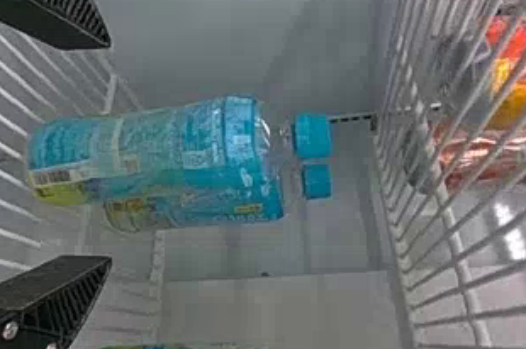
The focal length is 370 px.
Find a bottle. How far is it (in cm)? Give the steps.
Position in the image: (195, 146)
Edges: (27, 163), (328, 133)
Apparent size = √((328 − 27)² + (163 − 133)²) = 302 px
Real size ≈ 19.9 cm
Depth = focal length × real size ÷ apparent size = 370 × 19.9 ÷ 302 = 24.4 cm
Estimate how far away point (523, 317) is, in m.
0.362
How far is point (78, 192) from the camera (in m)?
0.248
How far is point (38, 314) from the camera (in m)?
0.112
